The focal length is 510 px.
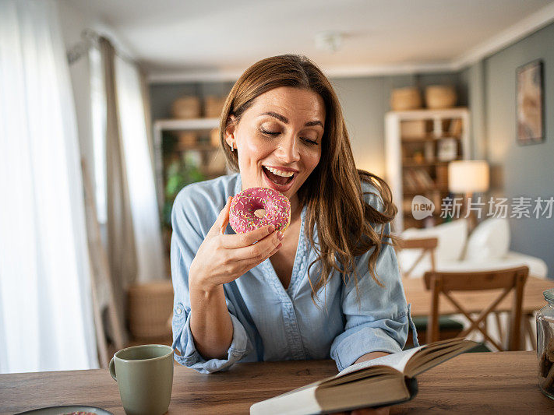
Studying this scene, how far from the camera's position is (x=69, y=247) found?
307 cm

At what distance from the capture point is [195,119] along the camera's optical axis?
6417 mm

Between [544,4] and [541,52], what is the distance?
40 centimetres

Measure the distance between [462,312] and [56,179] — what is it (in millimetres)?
2349

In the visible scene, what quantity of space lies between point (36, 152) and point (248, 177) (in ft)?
7.13

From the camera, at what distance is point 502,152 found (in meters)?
5.46

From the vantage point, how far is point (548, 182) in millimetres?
4372

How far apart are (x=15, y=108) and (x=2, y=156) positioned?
1.12 ft

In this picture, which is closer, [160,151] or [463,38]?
[463,38]

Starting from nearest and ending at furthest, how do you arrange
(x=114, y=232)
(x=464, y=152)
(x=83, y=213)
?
(x=83, y=213) → (x=114, y=232) → (x=464, y=152)

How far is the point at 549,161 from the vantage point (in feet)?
14.1

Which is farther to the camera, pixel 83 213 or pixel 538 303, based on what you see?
pixel 83 213

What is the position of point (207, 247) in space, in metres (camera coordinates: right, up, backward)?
(-0.12, -0.07, -0.86)

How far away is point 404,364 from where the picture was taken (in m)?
0.67

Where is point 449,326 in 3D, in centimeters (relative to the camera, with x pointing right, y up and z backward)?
(93, -64, -275)

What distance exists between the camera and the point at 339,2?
12.9 feet

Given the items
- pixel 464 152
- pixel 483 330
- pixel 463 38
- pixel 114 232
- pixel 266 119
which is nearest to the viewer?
pixel 266 119

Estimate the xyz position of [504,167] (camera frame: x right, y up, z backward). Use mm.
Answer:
(2421, 431, -5415)

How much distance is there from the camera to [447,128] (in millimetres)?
6550

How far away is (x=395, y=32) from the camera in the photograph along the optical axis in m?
4.87

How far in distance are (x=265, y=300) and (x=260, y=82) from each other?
0.46 metres

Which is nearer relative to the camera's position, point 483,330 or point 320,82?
point 320,82

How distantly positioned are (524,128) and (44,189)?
4.24 metres
